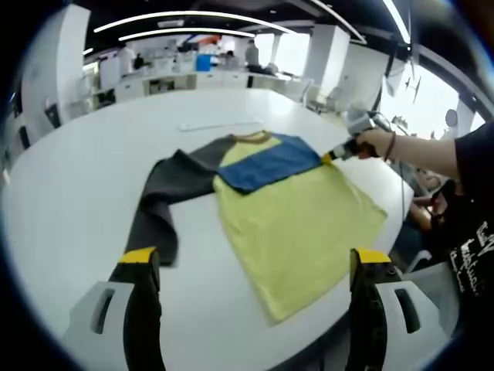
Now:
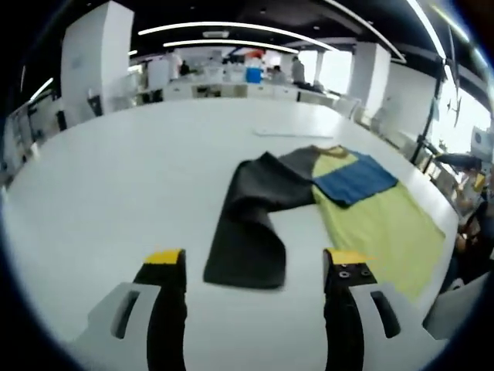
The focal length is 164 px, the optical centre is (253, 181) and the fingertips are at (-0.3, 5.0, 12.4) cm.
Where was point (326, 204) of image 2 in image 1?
[223, 192]
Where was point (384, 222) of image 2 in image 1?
[291, 206]
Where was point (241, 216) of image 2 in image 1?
[146, 210]
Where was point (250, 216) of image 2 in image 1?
[152, 210]
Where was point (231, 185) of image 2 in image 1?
[145, 184]
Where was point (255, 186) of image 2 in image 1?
[160, 183]
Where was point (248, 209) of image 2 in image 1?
[153, 204]
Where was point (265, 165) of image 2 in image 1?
[177, 162]
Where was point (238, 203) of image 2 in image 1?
[143, 200]
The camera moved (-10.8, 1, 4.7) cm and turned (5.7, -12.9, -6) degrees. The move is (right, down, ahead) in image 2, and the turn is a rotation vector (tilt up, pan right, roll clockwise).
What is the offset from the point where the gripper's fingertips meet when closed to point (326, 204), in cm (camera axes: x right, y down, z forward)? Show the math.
Same point in image 1: (223, 192)
Lens distortion: too large to triangulate
Depth ≈ 24.0 cm
Right of the camera ≈ 11.7 cm
Down from the camera ≈ 3.6 cm
From the fingertips = (right, down, depth) - fingertips = (11.7, 3.6, 24.0) - (-0.3, 5.0, 12.4) = (12.0, -1.4, 11.6) cm
Between the fingers? no
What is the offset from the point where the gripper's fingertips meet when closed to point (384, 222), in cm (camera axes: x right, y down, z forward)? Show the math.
Same point in image 1: (291, 206)
Lens distortion: too large to triangulate
Depth ≈ 21.9 cm
Right of the camera ≈ 23.9 cm
Down from the camera ≈ 7.5 cm
From the fingertips = (right, down, depth) - fingertips = (23.9, 7.5, 21.9) - (-0.3, 5.0, 12.4) = (24.2, 2.5, 9.5) cm
Between the fingers? no
